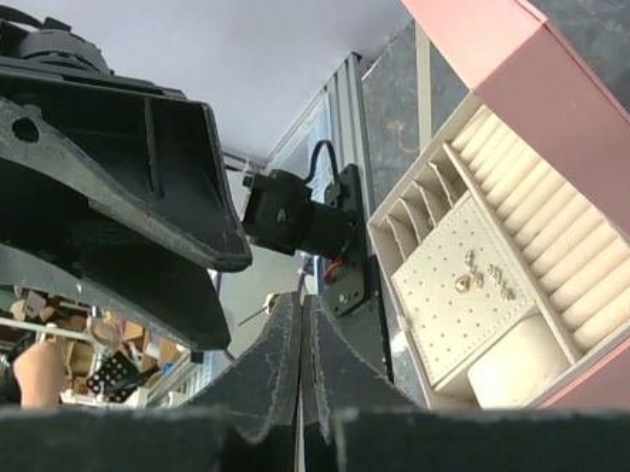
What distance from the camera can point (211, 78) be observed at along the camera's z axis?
86.6 cm

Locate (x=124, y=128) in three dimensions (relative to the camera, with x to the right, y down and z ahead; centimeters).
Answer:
(-6.9, -3.9, 20.0)

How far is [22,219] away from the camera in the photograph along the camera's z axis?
8.15 inches

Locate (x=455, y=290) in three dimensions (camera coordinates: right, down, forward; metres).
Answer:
(0.099, 0.038, 0.390)

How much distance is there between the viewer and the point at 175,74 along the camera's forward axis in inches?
33.82

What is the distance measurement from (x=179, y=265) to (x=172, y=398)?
0.91 metres

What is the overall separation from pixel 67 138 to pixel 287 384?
142 millimetres

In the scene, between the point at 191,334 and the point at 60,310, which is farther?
the point at 60,310

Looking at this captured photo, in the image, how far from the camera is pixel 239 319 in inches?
35.41

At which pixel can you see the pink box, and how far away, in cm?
(570,98), 16.7 cm

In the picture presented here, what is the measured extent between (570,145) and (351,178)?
1.751ft

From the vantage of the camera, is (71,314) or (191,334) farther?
(71,314)

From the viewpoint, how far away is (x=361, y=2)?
2.491ft

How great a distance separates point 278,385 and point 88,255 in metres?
0.14

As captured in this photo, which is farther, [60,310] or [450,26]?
[60,310]

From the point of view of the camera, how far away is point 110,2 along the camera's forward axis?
0.75 m

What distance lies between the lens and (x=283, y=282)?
0.81 metres

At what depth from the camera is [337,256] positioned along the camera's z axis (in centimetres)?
67.0
